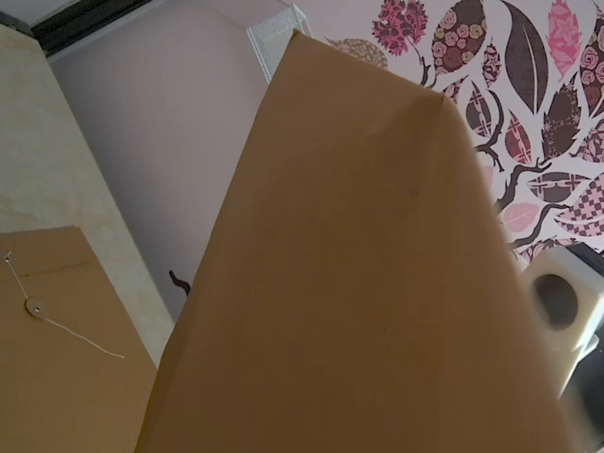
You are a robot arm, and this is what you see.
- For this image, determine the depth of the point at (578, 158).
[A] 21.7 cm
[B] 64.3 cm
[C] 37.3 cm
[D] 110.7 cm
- B
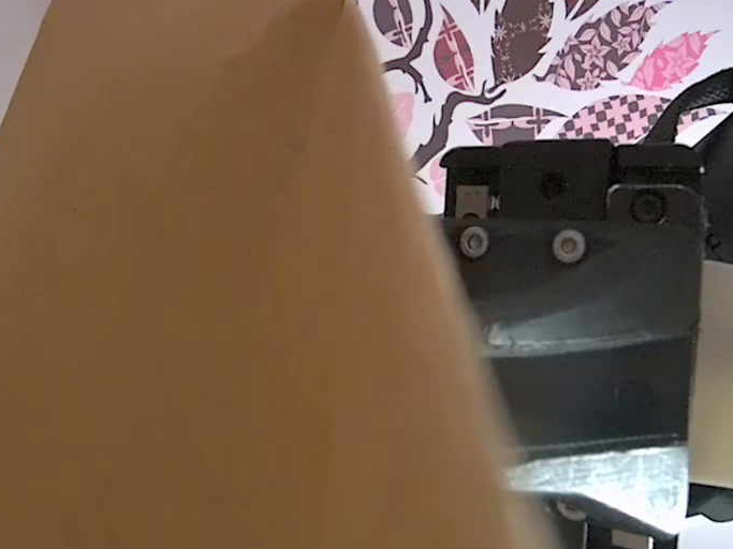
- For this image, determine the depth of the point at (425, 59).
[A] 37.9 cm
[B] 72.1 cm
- B
